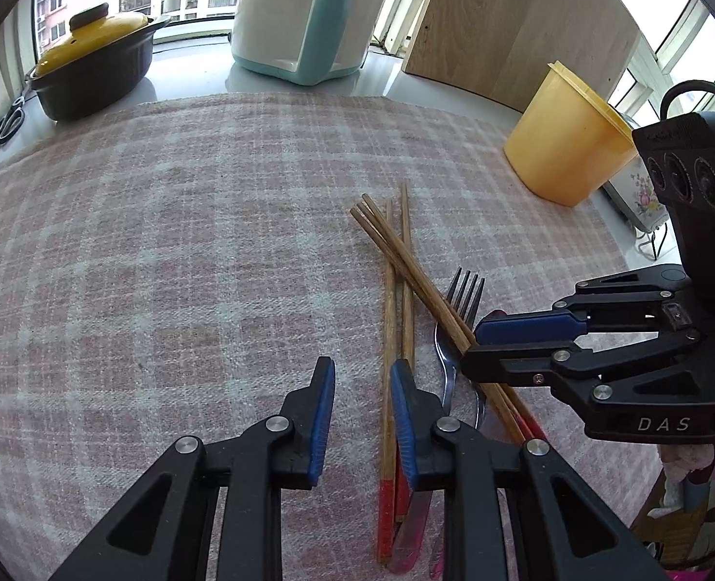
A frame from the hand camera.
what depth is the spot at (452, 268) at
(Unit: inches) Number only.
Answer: 7.8
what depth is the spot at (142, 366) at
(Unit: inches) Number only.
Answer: 4.6
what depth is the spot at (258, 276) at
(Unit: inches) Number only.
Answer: 6.1
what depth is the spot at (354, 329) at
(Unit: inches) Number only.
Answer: 6.2
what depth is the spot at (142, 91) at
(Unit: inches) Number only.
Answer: 8.1
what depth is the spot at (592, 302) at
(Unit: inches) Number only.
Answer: 4.5
